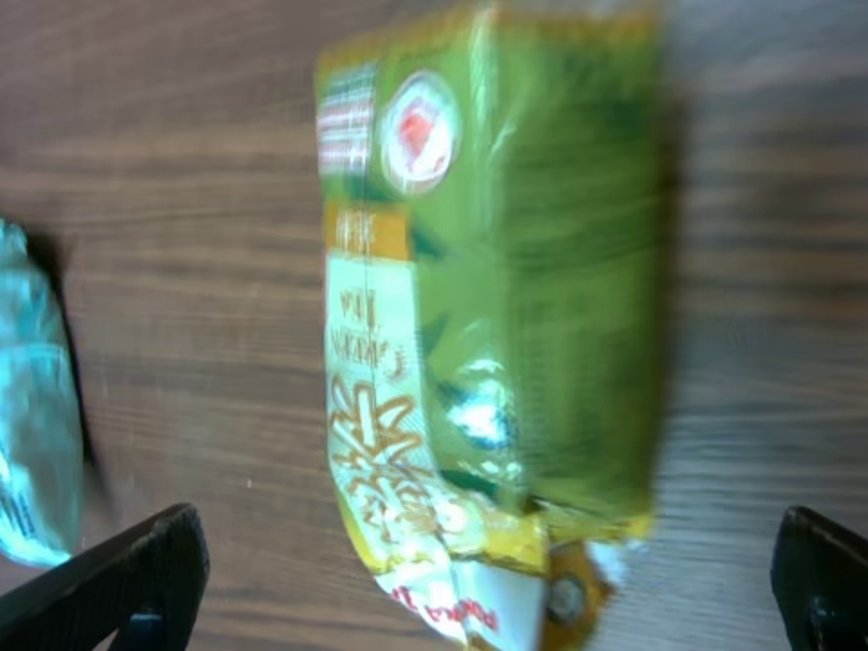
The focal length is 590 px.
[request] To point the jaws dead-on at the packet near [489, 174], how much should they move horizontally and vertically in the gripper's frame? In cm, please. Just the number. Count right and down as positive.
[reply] (0.0, -5.7)
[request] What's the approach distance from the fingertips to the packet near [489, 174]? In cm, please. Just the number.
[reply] 0.8
